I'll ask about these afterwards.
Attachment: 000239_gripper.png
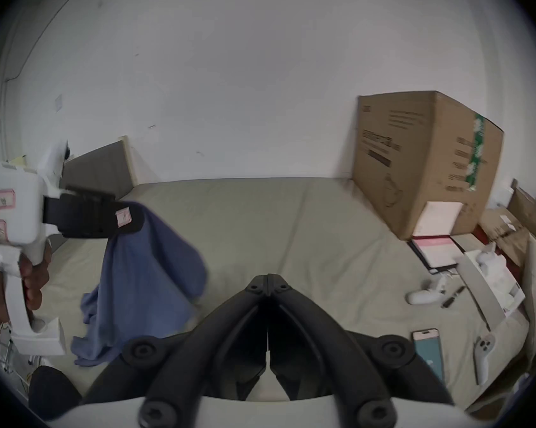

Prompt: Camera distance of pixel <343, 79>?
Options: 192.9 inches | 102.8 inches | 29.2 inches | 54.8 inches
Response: 29.2 inches

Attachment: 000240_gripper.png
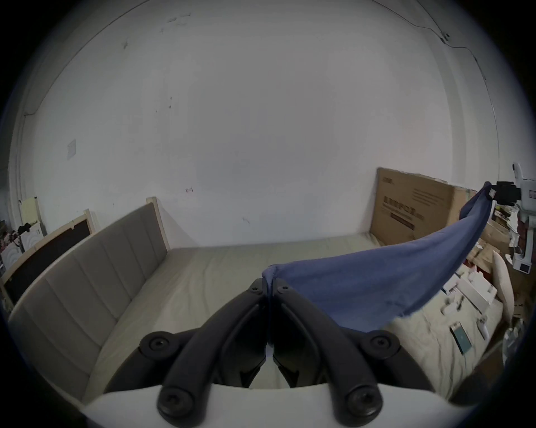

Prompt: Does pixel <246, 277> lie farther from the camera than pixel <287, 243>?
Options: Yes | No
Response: No

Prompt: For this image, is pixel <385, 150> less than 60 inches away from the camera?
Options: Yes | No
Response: Yes

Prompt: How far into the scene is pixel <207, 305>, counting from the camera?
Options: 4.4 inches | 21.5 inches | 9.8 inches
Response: 21.5 inches

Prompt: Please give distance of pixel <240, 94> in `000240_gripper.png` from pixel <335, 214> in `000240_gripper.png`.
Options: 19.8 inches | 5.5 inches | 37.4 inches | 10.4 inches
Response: 37.4 inches

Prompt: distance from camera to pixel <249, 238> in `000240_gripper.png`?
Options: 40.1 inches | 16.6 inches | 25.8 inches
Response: 40.1 inches

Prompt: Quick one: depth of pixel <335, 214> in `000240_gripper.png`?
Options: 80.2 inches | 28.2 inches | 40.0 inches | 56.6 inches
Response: 40.0 inches

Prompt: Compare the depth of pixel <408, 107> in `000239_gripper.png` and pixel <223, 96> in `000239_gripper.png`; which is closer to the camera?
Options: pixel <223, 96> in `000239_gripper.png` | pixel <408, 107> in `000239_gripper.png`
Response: pixel <408, 107> in `000239_gripper.png`

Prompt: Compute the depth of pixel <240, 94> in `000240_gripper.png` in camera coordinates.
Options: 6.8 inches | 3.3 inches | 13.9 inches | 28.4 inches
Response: 28.4 inches

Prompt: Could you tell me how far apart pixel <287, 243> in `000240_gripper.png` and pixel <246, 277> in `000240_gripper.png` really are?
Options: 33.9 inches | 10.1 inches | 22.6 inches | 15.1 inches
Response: 15.1 inches

